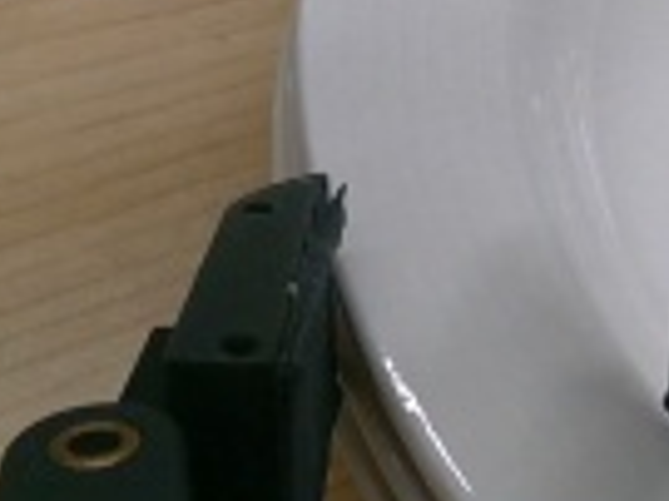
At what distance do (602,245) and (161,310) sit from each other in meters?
0.065

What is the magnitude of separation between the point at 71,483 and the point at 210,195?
108mm

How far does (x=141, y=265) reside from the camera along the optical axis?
162 mm

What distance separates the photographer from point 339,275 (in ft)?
0.314

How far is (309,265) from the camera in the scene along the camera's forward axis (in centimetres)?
8.5

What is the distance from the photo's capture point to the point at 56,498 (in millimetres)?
64

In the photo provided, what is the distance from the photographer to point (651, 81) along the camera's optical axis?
0.525 feet

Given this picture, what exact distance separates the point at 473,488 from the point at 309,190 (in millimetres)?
29

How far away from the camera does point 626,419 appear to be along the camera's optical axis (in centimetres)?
9.2

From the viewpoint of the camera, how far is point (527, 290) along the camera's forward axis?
0.097m

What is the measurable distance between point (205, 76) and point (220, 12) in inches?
0.60

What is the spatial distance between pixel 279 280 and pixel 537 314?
28 mm

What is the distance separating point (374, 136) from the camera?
0.103 m

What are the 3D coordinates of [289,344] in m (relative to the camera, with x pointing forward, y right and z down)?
(0.073, -0.003, 0.006)

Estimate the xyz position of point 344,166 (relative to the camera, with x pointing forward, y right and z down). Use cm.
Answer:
(10.1, 0.1, -0.8)

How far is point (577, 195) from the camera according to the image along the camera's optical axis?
0.414 ft

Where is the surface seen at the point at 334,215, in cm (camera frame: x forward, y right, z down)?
(9.5, 0.0, -0.3)

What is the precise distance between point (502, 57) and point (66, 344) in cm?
7.6
